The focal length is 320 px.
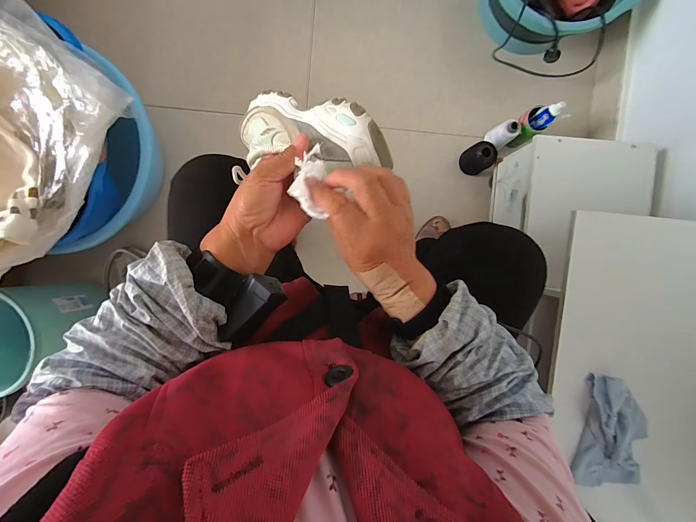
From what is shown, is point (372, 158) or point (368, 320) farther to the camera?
point (368, 320)

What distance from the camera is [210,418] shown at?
211mm

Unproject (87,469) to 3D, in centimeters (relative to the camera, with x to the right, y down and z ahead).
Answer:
(-13.3, 10.7, 15.9)

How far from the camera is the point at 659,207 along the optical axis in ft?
2.43

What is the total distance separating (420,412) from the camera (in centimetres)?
25.4

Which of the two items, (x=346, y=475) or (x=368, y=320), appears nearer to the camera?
(x=346, y=475)

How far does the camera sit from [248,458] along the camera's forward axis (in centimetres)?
18.6

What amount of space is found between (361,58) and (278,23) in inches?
9.75

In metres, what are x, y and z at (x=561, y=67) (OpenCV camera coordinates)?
(0.541, -0.492, 0.814)

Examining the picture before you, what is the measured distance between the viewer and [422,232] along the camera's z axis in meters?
0.86

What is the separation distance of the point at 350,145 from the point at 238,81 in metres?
0.76

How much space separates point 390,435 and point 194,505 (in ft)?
0.43

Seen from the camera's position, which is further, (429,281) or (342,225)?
(429,281)

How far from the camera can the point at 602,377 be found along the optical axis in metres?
0.53

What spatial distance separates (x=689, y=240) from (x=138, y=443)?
0.88 metres

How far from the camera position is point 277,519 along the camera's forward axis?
0.550 ft

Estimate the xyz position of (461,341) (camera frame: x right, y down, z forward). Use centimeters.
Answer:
(11.0, 7.8, 30.4)

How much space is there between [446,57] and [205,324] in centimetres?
100.2

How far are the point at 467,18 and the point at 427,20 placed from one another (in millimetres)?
114

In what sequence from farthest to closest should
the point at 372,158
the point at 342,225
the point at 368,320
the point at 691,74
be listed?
1. the point at 691,74
2. the point at 368,320
3. the point at 372,158
4. the point at 342,225

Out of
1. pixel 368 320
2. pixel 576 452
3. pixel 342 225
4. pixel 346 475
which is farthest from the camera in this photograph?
pixel 576 452

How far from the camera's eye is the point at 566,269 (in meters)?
0.54

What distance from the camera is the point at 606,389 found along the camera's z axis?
1.722 feet
